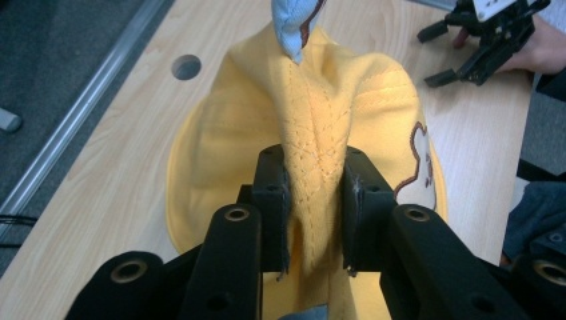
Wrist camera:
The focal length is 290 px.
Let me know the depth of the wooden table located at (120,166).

~42.9 cm

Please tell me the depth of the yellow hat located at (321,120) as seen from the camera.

~9.3 cm

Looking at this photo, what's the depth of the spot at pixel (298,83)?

~9.2 cm

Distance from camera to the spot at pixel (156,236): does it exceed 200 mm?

yes

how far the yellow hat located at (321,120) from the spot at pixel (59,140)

~137.4 cm

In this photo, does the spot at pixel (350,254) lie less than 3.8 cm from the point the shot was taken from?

no

